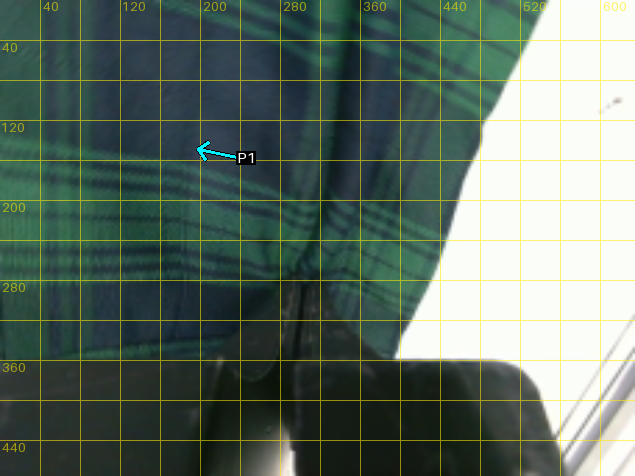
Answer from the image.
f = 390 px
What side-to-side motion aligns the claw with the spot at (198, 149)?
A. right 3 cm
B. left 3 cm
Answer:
B
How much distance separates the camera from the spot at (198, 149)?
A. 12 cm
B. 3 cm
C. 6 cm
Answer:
A
